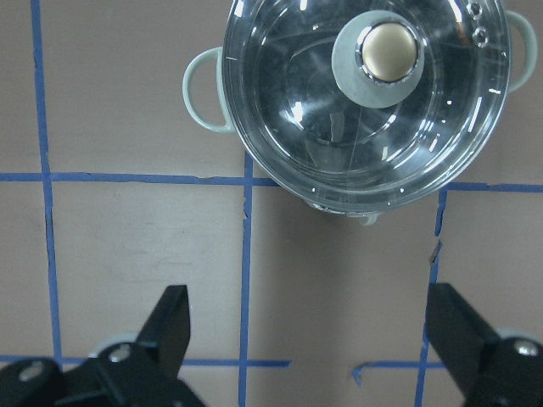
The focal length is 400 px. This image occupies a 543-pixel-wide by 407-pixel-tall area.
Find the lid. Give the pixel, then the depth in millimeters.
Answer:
(322, 127), 434 millimeters

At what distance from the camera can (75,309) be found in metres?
0.503

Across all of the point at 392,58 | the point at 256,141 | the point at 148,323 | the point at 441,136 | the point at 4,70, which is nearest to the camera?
the point at 148,323

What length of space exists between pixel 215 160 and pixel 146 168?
83 millimetres

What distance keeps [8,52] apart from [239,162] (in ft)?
0.945

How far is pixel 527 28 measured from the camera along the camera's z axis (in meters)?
0.341

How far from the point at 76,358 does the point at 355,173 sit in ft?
1.399

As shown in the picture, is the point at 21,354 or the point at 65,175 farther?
the point at 21,354

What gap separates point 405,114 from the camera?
16.45 inches

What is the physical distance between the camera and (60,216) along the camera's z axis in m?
0.481

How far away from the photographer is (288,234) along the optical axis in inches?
19.47

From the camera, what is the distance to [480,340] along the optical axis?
0.107 meters

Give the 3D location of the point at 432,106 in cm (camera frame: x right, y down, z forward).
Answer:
(15.3, -9.5, 39.5)

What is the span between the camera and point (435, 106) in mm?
391

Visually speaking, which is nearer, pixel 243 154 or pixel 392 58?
pixel 392 58

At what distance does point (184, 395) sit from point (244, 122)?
28.3cm

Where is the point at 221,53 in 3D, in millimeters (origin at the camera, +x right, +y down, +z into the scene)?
(-46, -122, 326)

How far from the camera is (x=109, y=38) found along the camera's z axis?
44.8 cm
